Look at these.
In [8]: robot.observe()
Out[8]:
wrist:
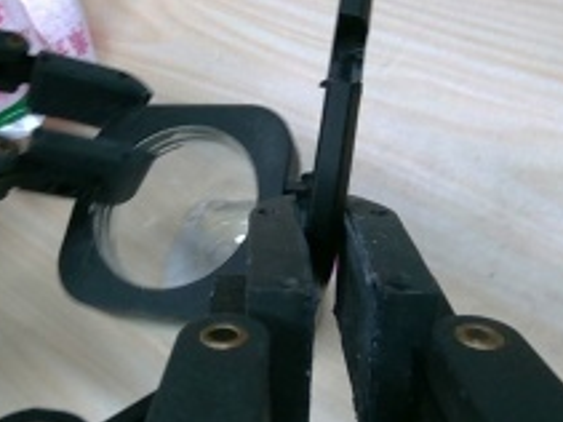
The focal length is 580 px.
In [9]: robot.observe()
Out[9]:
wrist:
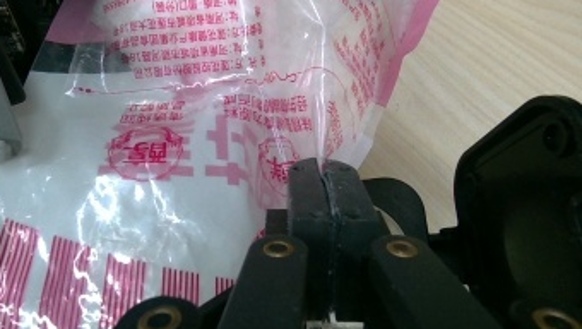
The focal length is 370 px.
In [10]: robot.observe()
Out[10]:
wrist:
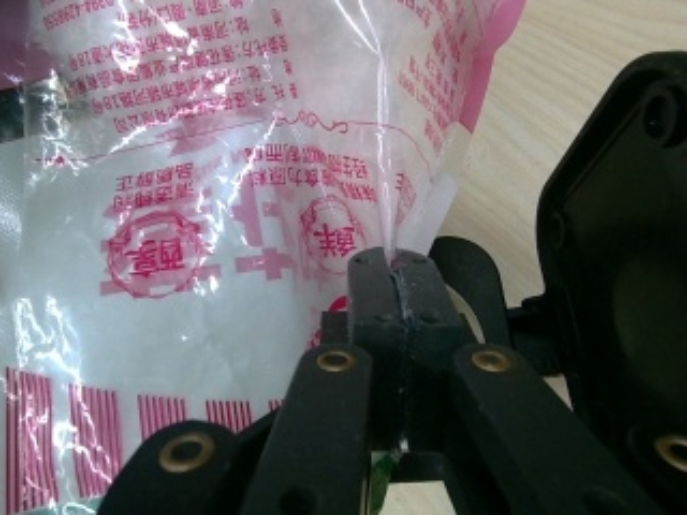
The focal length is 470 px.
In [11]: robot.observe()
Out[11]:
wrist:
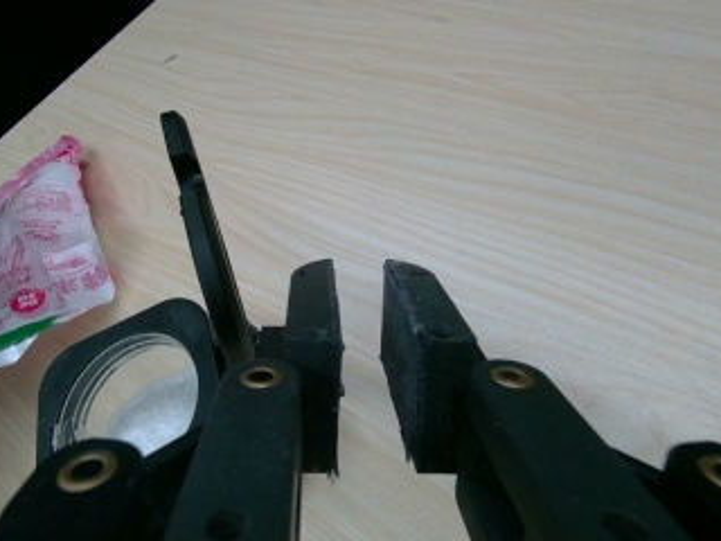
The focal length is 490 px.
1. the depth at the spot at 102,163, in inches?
15.1
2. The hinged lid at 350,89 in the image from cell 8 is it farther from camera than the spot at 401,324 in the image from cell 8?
Yes
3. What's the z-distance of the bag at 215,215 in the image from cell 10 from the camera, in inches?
6.4
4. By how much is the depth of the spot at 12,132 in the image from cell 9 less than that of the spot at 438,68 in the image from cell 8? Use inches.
7.1
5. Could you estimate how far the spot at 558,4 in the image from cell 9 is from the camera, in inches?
10.0
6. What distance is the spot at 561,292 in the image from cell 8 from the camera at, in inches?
8.9
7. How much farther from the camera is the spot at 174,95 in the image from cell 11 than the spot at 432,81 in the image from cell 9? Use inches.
5.8
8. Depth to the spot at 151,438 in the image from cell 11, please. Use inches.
7.3
